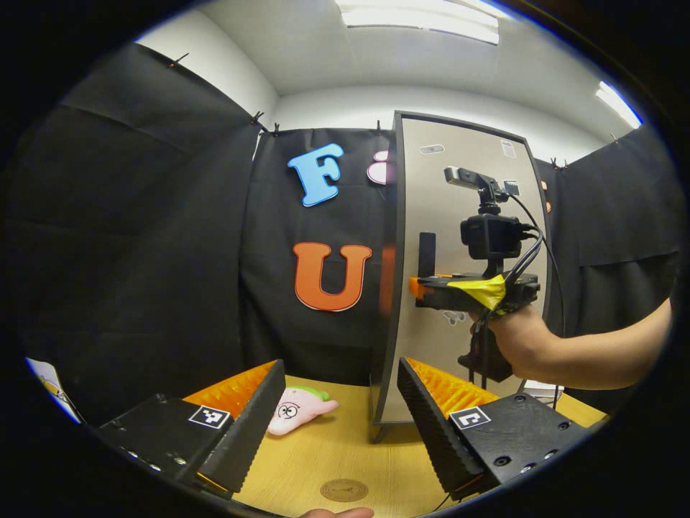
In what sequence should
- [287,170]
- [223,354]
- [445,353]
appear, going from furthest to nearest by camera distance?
[287,170]
[223,354]
[445,353]

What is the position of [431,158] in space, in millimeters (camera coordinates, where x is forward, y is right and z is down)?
(415, 181, -239)

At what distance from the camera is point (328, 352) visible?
80.2cm

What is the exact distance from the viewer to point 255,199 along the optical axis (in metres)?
0.928

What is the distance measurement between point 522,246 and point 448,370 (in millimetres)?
329

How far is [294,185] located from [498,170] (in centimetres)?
80.1

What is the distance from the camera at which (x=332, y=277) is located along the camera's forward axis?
0.851 metres

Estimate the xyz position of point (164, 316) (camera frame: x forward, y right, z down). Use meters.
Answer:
(0.541, -0.575, 0.204)

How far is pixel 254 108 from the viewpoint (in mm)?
1194

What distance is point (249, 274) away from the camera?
34.46 inches

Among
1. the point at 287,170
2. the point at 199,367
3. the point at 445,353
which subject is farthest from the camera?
the point at 287,170

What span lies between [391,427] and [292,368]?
1.700ft

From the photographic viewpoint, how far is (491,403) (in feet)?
0.217

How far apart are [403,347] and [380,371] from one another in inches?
4.04

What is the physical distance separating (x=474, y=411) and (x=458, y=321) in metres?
0.354

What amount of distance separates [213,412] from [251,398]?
26mm

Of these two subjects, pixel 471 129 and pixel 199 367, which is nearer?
pixel 471 129

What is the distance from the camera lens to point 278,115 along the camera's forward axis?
4.136 feet

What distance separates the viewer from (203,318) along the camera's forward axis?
0.687m

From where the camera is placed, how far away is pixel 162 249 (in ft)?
1.804

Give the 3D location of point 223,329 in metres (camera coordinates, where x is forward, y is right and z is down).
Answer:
(0.767, -0.472, 0.311)

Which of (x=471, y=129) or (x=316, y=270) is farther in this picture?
(x=316, y=270)

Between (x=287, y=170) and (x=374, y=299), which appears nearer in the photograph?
(x=374, y=299)
